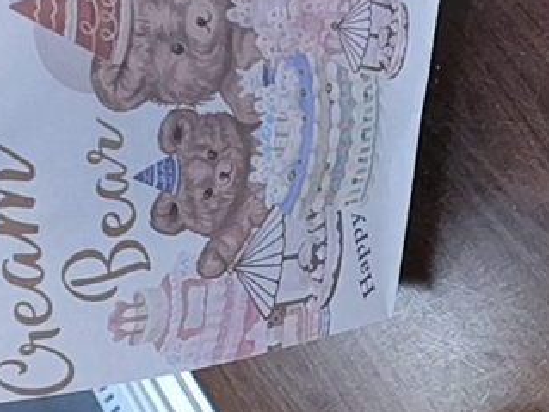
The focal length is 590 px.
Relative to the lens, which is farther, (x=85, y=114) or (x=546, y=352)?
(x=546, y=352)

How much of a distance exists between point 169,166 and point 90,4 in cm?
5.5

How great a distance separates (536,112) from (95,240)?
0.709ft

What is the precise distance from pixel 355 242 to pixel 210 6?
12.3 cm

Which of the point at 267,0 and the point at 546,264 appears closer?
the point at 267,0

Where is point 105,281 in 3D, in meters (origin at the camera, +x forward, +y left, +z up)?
(0.170, 0.051, -0.023)

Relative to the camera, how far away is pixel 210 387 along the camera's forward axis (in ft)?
1.358

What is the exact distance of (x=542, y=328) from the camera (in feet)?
0.901

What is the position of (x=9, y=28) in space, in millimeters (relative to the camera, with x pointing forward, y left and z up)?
(136, 70, 43)

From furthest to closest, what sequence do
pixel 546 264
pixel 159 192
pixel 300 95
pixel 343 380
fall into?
pixel 343 380, pixel 546 264, pixel 300 95, pixel 159 192

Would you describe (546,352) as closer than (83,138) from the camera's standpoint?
No

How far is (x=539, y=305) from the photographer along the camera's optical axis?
10.82 inches

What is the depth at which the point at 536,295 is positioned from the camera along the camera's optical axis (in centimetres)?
27.6

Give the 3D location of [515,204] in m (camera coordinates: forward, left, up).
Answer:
(0.278, -0.121, -0.001)

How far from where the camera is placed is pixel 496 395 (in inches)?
11.50

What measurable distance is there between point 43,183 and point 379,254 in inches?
6.49

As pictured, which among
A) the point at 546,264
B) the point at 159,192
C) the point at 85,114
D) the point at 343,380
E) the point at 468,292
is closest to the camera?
the point at 85,114

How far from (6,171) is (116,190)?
3.5 cm

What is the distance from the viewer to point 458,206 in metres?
0.297

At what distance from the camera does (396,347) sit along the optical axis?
32.5 centimetres

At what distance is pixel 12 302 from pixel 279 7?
0.130m

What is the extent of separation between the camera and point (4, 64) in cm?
13.7

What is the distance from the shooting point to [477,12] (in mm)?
280
